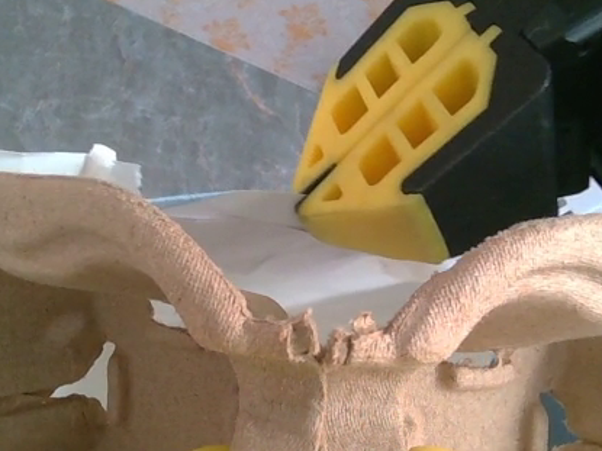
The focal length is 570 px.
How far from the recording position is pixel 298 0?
639 millimetres

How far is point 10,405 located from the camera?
0.120 m

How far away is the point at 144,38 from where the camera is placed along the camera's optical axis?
59.5 cm

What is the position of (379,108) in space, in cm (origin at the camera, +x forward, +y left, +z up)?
(14.1, -1.9, 2.9)

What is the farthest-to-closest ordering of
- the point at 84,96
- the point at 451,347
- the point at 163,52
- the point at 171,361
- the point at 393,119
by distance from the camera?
the point at 163,52 > the point at 84,96 > the point at 393,119 > the point at 171,361 > the point at 451,347

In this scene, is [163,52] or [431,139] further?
[163,52]

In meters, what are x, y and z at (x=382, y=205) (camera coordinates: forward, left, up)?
(0.133, -0.019, 0.005)

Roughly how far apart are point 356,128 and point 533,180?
0.044 meters

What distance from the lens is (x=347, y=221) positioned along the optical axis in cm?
14.4

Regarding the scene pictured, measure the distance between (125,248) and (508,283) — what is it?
0.176ft

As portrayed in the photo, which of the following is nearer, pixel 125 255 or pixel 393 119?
pixel 125 255

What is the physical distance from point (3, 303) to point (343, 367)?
78 millimetres

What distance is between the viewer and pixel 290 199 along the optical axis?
0.158 meters

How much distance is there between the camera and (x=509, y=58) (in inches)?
4.70

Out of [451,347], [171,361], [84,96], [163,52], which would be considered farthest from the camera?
[163,52]

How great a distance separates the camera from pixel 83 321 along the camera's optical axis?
0.401ft

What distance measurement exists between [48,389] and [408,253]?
3.57 inches

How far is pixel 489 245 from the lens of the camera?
0.078 m

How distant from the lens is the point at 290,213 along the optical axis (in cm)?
15.9

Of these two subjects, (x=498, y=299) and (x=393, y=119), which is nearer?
(x=498, y=299)

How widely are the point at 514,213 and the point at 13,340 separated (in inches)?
4.66

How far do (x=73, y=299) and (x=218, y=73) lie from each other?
529 mm

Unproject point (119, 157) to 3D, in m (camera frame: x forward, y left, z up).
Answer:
(0.513, 0.160, 0.060)
